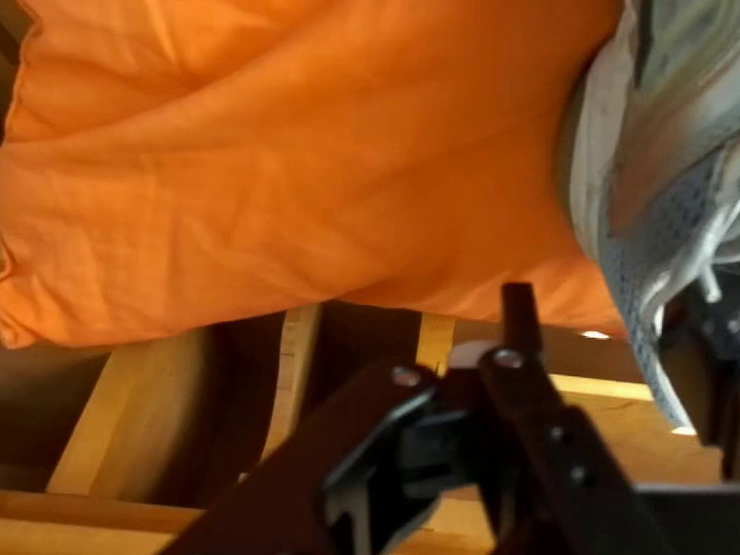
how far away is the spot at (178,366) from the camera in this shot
Roughly 383 millimetres
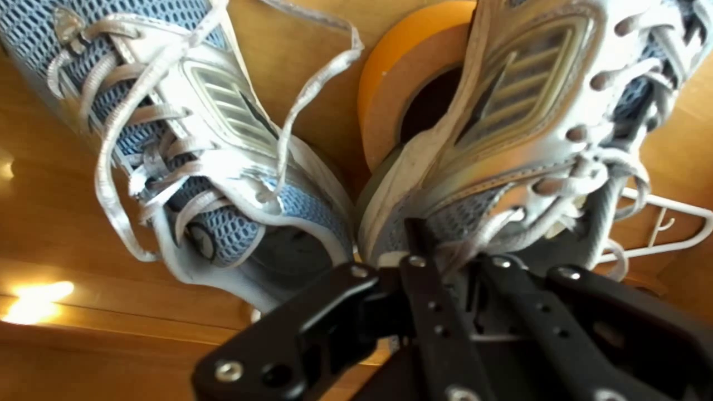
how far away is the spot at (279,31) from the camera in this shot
Roughly 233 millimetres
